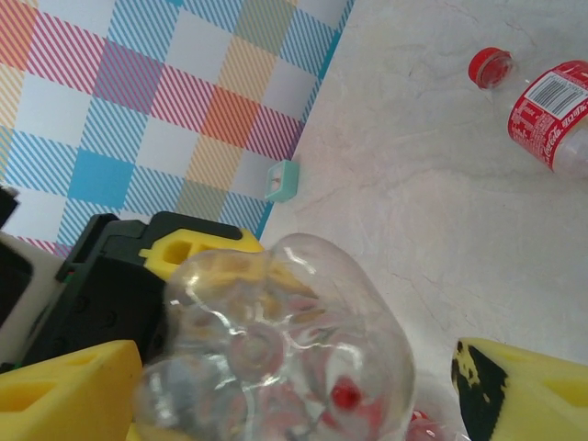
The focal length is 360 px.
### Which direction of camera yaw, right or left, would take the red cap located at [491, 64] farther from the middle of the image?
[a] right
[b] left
[b]

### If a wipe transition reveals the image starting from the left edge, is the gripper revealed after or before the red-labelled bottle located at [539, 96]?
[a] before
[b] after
[a]

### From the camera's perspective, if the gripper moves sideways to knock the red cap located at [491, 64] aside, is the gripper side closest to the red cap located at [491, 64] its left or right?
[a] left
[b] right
[b]

